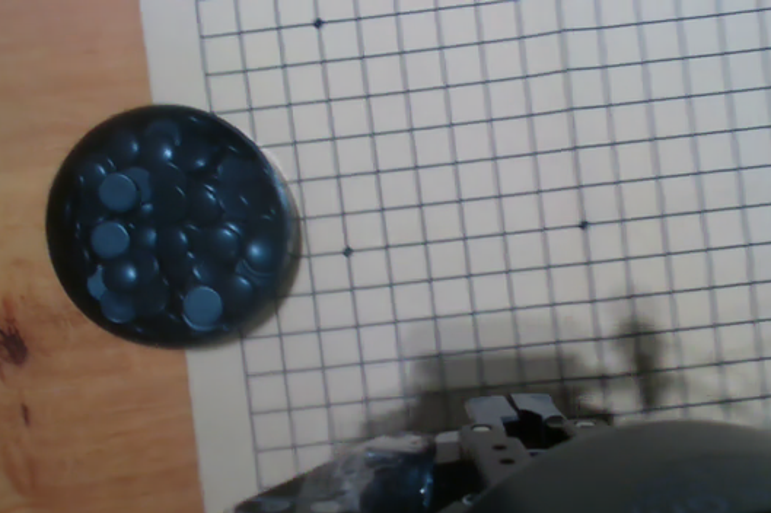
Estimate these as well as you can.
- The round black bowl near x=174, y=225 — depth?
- 36.4 cm
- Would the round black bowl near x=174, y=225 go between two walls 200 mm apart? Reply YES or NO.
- YES
